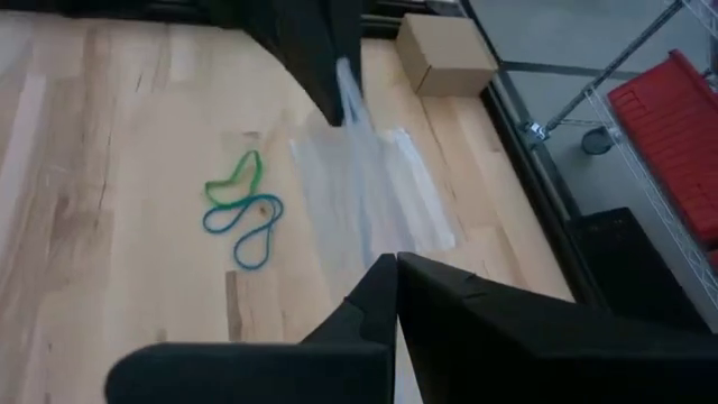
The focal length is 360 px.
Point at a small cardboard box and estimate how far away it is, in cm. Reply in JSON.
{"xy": [444, 55], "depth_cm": 47.4}
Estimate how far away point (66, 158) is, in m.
0.33
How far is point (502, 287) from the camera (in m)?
0.07
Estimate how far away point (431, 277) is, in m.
0.08
